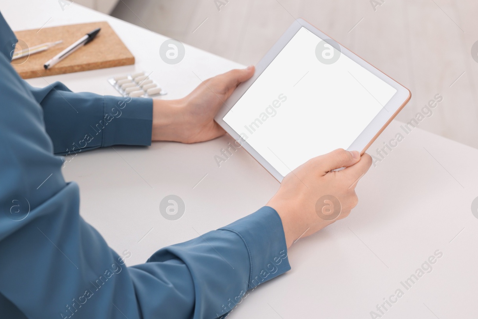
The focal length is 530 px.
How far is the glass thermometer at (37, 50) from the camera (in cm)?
113.1
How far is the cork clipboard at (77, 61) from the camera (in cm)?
114.4
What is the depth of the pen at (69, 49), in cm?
114.1
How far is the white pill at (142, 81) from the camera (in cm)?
111.0
